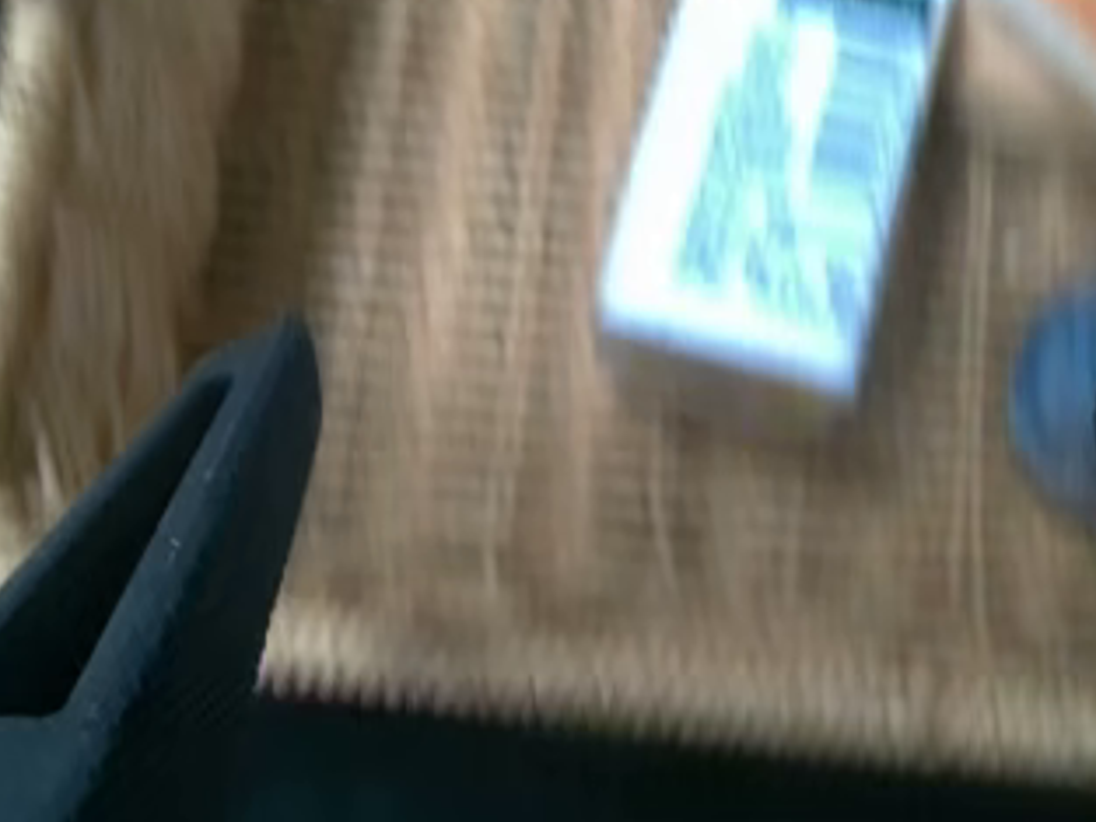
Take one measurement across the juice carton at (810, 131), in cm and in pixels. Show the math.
True size ≈ 4.1 cm
Opposite edges: (653, 90), (910, 158)
Size in pixels = √((910 - 653)² + (158 - 90)²) = 266 px
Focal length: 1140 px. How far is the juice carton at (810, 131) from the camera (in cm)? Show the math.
Depth = focal length · true size / size in pixels = 1140 · 4.1 / 266 = 17.6 cm
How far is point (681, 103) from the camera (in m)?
0.18
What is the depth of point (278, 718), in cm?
20.8
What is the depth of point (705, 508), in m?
0.21
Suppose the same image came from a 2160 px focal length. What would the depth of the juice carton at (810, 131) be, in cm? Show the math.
Depth = focal length · true size / size in pixels = 2160 · 4.1 / 266 = 33.3 cm
